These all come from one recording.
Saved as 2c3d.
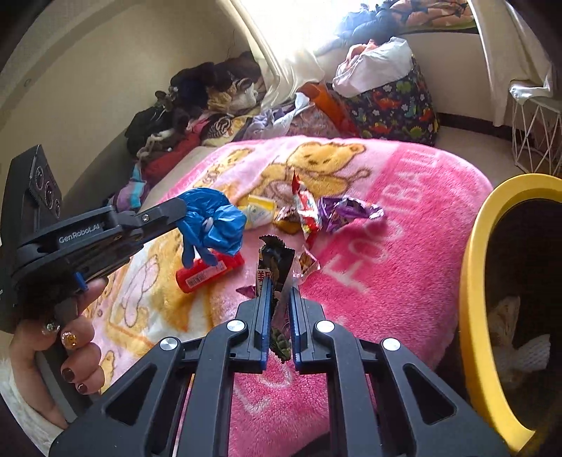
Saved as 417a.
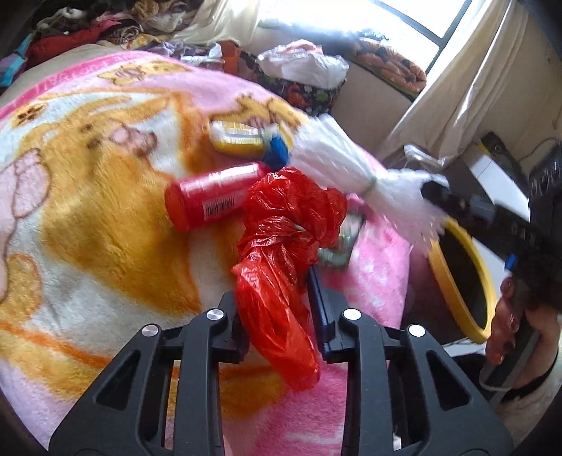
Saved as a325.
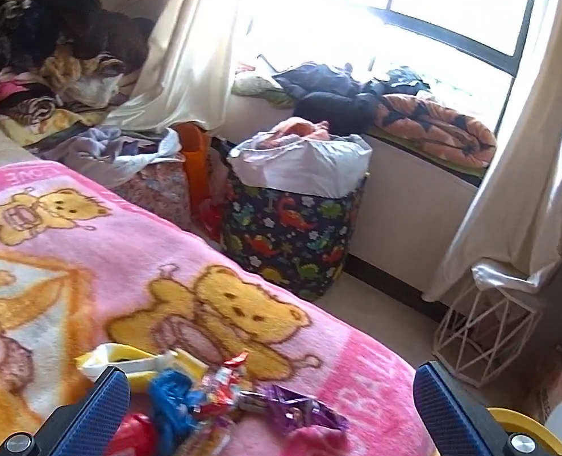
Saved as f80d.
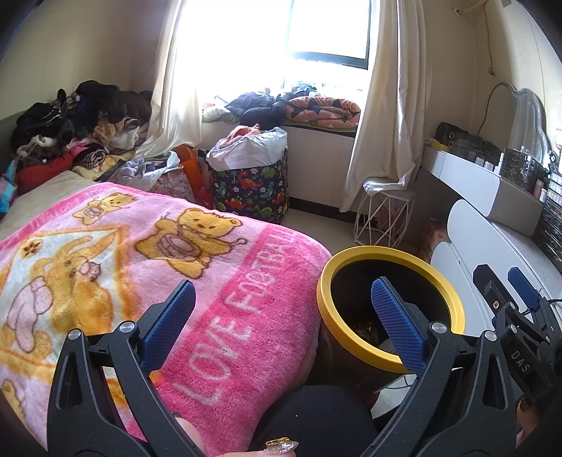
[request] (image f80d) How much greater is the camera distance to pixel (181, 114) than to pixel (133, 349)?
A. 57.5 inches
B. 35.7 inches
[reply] A
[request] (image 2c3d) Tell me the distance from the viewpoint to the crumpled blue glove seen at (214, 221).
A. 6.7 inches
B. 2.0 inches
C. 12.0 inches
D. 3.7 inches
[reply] A
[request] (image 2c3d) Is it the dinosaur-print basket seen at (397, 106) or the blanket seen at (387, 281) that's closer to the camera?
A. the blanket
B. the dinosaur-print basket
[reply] A
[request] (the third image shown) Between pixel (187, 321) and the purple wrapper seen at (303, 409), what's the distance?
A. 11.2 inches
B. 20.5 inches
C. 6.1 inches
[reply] C
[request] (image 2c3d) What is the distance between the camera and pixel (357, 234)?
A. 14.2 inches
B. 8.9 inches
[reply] B
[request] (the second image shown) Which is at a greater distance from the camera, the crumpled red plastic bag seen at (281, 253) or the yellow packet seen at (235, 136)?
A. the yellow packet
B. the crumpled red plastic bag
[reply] A
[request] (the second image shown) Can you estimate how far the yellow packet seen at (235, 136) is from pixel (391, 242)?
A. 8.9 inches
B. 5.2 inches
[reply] A
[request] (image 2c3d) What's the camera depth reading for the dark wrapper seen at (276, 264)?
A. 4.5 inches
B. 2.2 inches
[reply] A
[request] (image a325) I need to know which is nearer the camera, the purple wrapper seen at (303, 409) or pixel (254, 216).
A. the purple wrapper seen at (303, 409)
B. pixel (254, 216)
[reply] A
